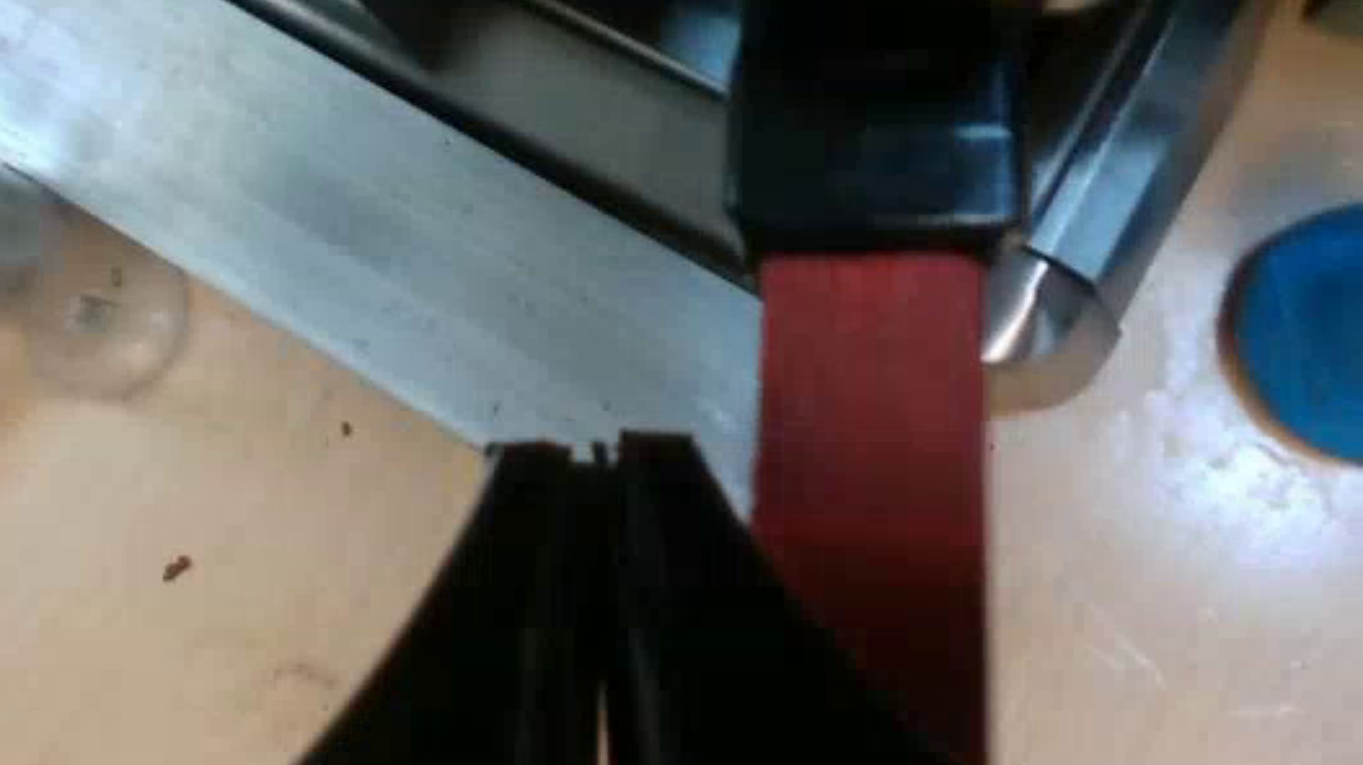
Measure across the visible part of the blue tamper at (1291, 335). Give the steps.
Real size: about 4.1 cm
Edge pixels: (1291, 226), (1291, 438)
Size in pixels = 438 - 226 = 212 px
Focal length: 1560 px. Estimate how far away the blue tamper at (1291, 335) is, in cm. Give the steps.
Depth = focal length * real size / size in pixels = 1560 * 4.1 / 212 = 30.2 cm
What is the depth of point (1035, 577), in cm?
31.3
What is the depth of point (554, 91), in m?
0.294
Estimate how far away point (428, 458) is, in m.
0.341
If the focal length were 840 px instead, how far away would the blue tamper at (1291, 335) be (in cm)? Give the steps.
Depth = focal length * real size / size in pixels = 840 * 4.1 / 212 = 16.2 cm
